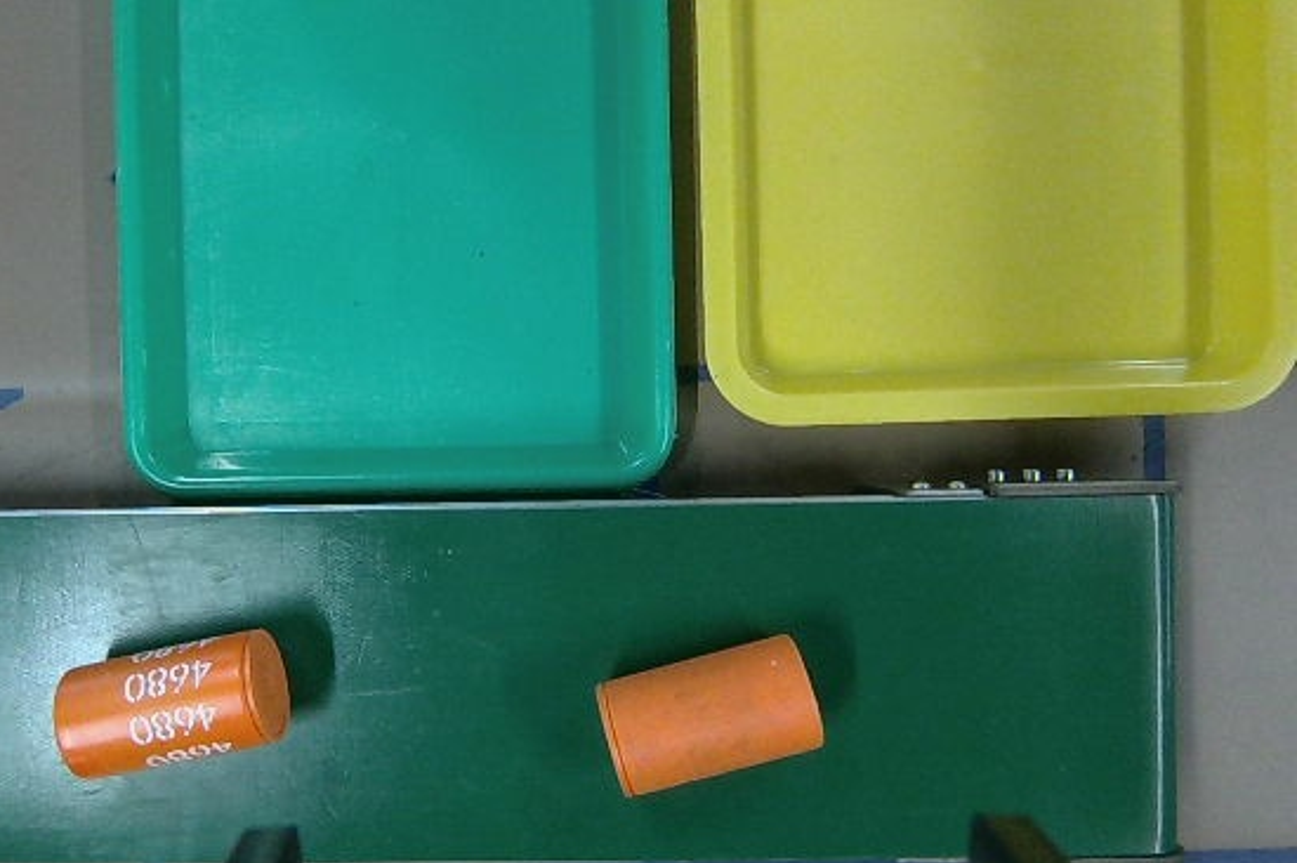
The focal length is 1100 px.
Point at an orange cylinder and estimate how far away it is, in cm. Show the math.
Position in the image: (739, 708)
Edges: (609, 742), (812, 688)
Apparent size = sqrt((812 - 609)^2 + (742 - 688)^2) = 210 px
Real size: about 8.3 cm
Depth = focal length * real size / apparent size = 1100 * 8.3 / 210 = 43.5 cm
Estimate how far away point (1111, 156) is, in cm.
50.8
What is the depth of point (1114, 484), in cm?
45.0
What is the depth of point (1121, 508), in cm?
44.8
